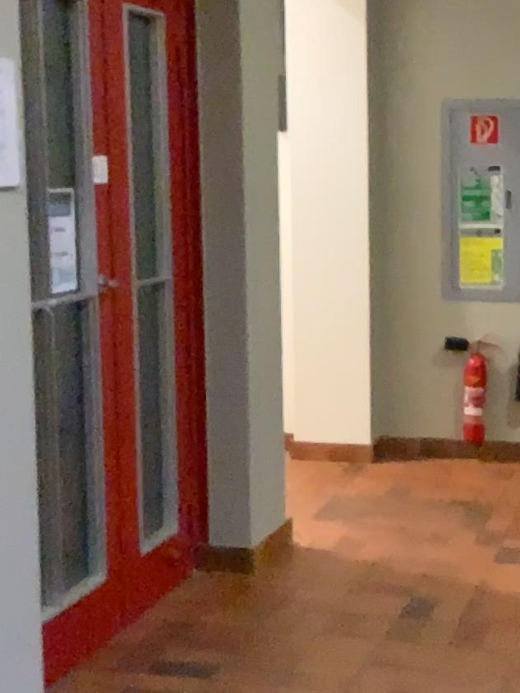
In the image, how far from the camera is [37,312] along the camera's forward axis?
3771 mm

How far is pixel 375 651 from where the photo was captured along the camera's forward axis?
3.90m

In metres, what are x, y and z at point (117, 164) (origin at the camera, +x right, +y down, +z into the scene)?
(-0.45, -0.57, 4.17)

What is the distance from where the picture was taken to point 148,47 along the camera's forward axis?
4.32m

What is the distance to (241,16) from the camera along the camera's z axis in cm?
446

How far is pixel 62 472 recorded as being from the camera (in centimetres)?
394

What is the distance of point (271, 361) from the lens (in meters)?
4.75

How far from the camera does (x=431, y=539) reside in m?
4.96

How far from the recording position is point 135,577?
4.30 m

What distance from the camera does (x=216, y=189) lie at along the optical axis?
14.9ft
